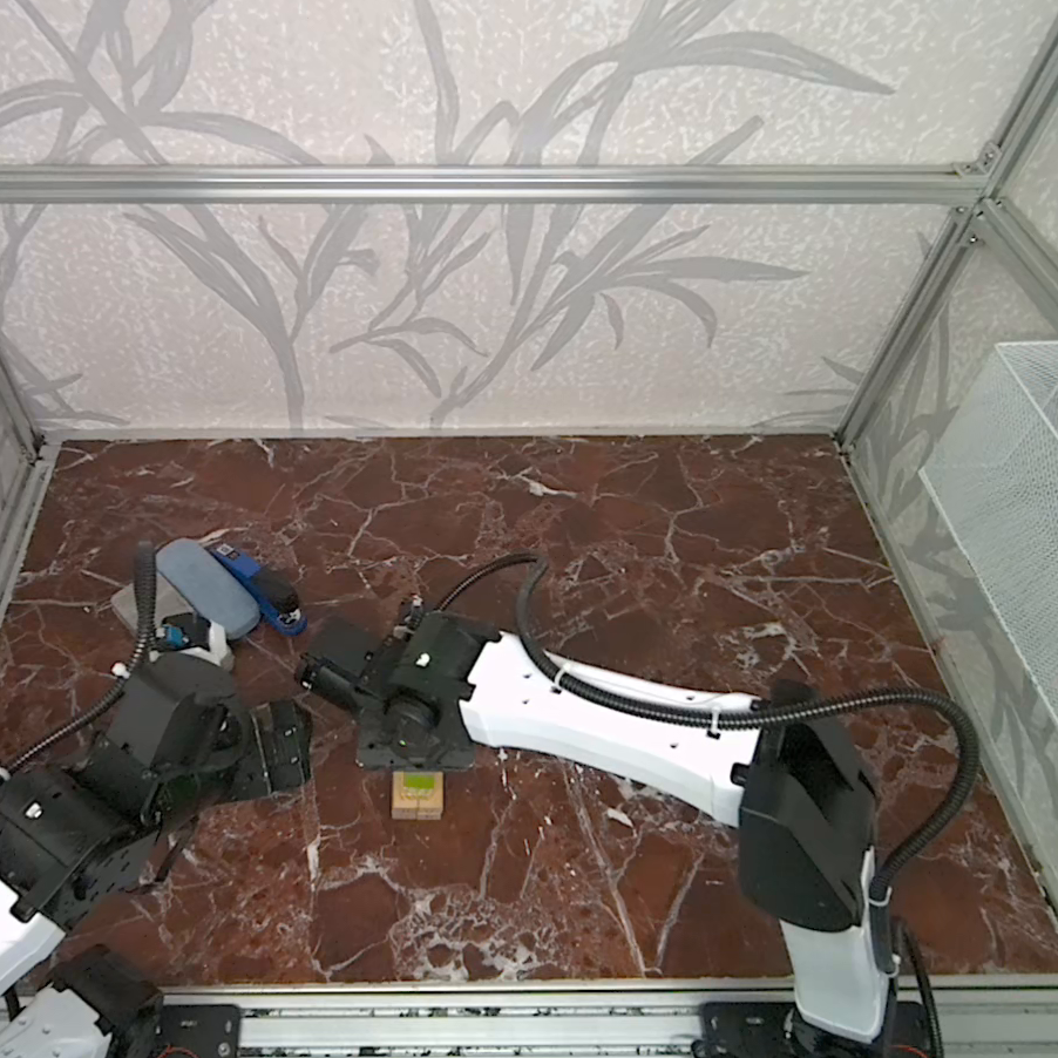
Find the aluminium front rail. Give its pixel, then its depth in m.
(1015, 1049), 0.767 m
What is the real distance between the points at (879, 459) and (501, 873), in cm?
81.8
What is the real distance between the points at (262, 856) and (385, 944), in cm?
14.9
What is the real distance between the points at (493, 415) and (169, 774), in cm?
82.2
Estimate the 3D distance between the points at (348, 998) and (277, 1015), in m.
0.066
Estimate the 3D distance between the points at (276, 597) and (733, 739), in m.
0.619
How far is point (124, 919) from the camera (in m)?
0.835
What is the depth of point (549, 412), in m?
1.265
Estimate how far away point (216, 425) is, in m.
1.279
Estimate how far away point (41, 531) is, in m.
1.140
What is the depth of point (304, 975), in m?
0.797
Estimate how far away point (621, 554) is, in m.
1.111
